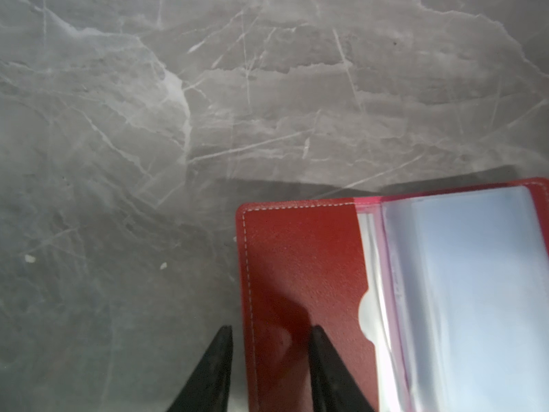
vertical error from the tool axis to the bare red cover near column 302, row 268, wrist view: 0.9 inches up
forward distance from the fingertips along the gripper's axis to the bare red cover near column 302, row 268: 0.6 inches
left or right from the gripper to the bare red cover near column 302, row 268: Right
